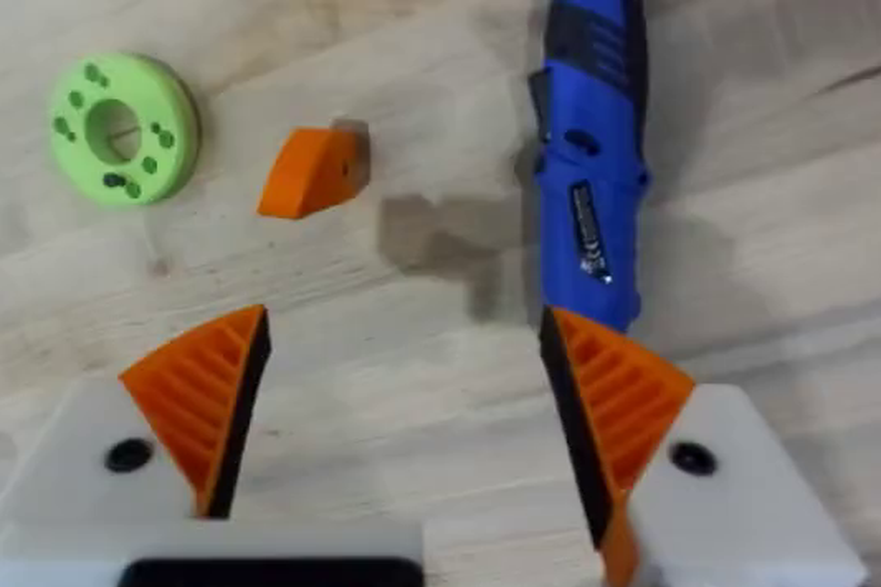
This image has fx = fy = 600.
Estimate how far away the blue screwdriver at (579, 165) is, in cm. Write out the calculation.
True span ≈ 5.0 cm
Opposite edges: (537, 166), (644, 165)
Span in pixels = √((644 - 537)² + (166 - 165)²) = 107 px
Depth = focal length · true span / span in pixels = 600 · 5.0 / 107 = 28.0 cm
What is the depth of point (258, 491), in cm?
42.0
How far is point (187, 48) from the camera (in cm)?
35.5
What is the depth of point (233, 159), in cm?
36.4
